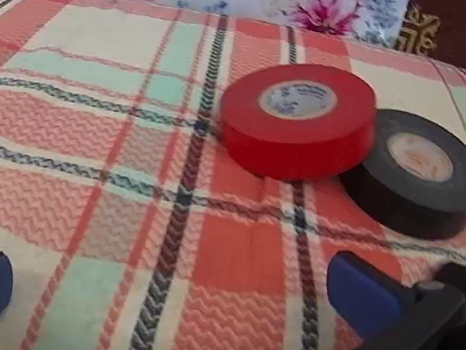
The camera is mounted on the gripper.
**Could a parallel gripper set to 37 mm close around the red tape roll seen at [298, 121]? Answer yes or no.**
No.

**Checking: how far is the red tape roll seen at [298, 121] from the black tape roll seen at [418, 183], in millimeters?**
61

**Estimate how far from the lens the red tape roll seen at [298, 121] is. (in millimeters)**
202

